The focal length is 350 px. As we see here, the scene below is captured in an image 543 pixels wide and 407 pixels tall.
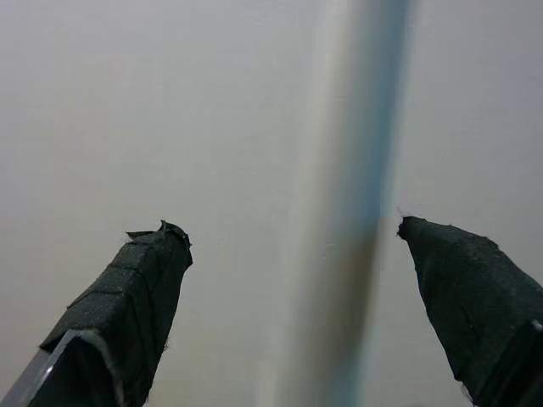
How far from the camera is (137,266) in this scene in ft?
0.242

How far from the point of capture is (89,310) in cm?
6.2

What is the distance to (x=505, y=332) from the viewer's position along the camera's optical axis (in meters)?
0.063

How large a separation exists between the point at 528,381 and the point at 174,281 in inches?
3.12

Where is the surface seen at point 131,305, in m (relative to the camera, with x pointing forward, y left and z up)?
(0.069, 0.028, -0.020)

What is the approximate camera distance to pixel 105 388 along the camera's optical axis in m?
0.064

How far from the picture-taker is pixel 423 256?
0.092 metres

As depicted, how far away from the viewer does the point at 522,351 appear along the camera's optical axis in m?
0.061

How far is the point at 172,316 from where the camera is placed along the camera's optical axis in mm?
90

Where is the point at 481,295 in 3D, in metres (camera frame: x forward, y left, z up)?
(0.070, -0.043, -0.019)

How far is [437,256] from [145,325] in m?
0.071

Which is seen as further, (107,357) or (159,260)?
(159,260)

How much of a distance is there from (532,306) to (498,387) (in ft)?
0.058

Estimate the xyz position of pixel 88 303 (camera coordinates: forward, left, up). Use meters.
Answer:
(0.064, 0.034, -0.018)

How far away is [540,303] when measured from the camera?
62mm

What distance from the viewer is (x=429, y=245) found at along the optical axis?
90mm

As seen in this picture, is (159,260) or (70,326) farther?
(159,260)

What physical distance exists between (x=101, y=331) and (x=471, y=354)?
75mm

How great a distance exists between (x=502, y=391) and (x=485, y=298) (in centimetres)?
1.7

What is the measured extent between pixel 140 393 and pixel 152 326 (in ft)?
0.044
